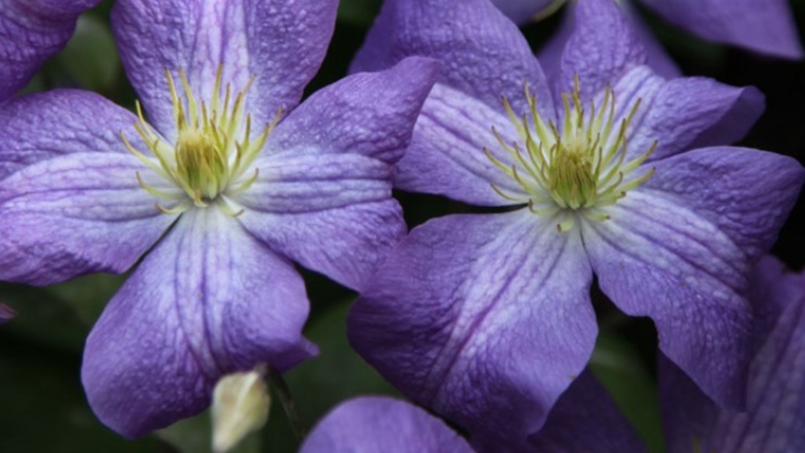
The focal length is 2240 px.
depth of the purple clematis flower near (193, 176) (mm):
397
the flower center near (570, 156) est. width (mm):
29
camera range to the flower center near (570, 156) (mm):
398
